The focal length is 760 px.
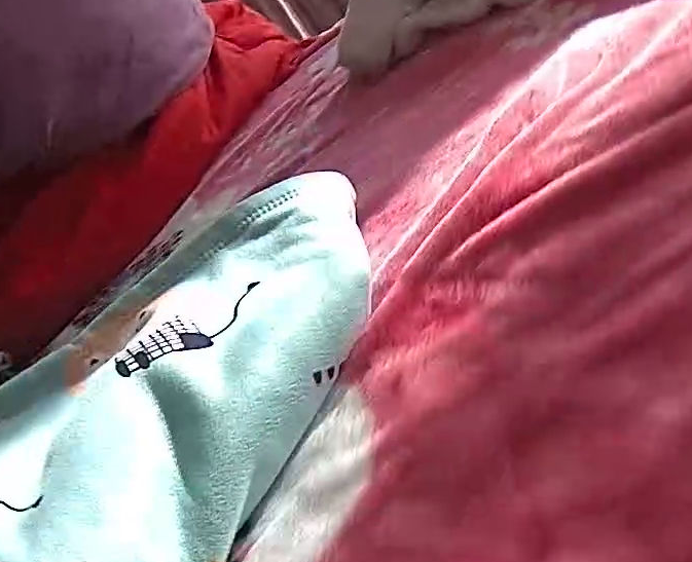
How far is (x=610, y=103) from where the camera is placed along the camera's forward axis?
34.2cm

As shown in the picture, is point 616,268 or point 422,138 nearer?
point 616,268

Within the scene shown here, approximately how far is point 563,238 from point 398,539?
5.17 inches

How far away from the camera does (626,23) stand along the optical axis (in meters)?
0.426

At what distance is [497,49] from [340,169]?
142 mm

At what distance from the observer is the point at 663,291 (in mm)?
229

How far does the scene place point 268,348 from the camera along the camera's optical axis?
0.292 m

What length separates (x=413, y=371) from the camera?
0.279 m

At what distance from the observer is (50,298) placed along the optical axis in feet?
2.144

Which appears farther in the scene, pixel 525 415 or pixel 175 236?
pixel 175 236

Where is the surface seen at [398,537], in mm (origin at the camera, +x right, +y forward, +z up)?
(15, 221, -77)

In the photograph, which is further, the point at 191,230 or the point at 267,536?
the point at 191,230

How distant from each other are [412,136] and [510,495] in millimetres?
301

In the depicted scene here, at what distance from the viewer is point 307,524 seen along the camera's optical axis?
0.251 metres

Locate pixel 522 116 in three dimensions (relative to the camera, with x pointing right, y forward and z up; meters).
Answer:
(0.090, 0.386, 0.087)

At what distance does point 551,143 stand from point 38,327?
49.2cm

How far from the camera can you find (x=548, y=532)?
0.617 ft

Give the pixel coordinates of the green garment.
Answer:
(161,406)
